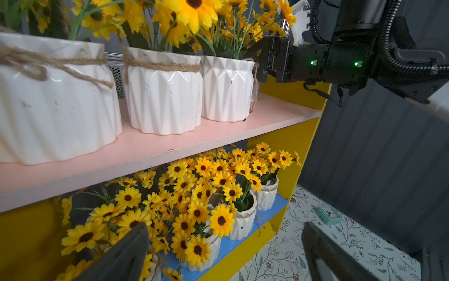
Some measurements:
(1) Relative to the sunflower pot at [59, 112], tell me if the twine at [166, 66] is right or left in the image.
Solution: right
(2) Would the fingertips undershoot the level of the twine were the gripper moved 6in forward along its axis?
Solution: no
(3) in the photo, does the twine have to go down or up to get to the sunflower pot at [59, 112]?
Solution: down
